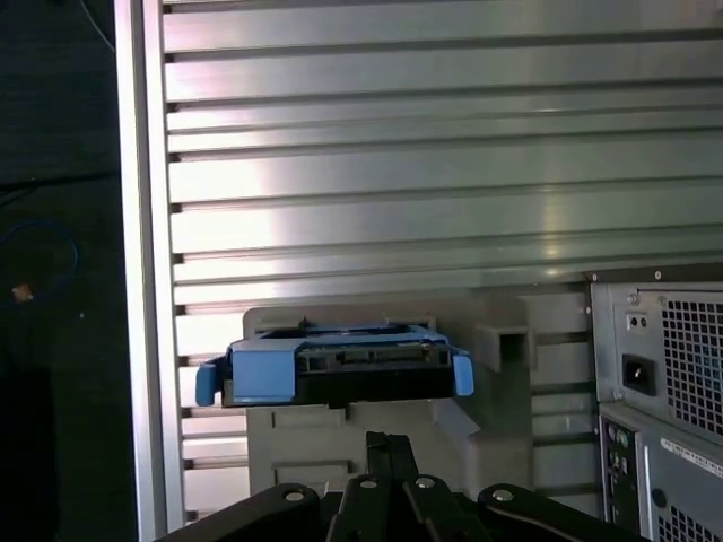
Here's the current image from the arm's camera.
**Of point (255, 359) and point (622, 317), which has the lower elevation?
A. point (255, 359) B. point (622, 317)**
B. point (622, 317)

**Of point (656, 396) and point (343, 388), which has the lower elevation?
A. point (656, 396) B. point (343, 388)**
A. point (656, 396)

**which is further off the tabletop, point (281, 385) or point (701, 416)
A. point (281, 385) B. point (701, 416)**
A. point (281, 385)

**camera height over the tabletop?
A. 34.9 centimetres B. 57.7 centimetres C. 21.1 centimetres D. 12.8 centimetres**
A. 34.9 centimetres

